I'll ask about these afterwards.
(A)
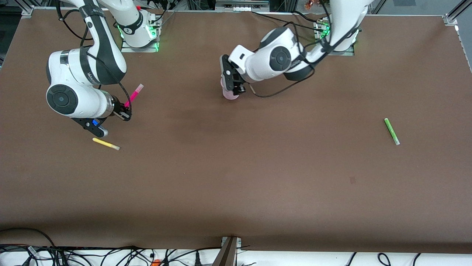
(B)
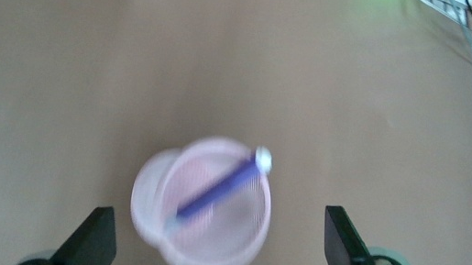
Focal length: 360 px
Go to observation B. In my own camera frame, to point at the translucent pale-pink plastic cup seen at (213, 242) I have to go down.
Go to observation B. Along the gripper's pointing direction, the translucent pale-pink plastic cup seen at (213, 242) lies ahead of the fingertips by 0.088 metres.
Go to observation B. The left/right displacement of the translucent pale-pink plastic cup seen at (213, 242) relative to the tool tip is 0.011 metres left.
